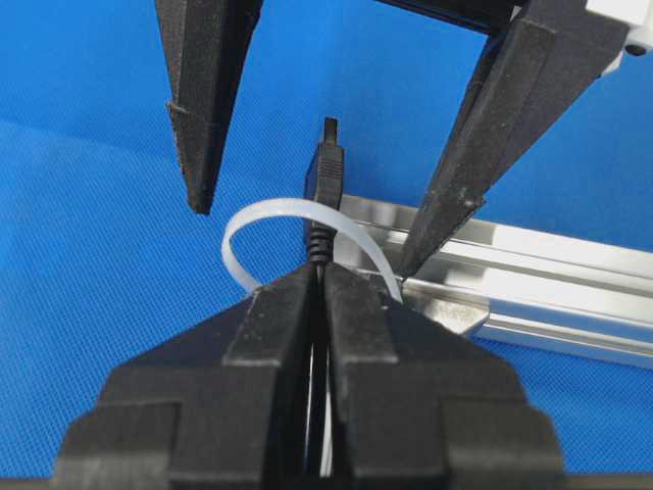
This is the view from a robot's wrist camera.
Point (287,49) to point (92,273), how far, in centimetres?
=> 13.3 cm
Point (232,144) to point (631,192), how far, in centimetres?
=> 16.0 cm
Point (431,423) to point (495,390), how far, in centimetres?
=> 1.0 cm
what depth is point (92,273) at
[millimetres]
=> 220 mm
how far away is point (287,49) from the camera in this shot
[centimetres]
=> 28.9 cm
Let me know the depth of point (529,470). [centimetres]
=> 6.7 cm
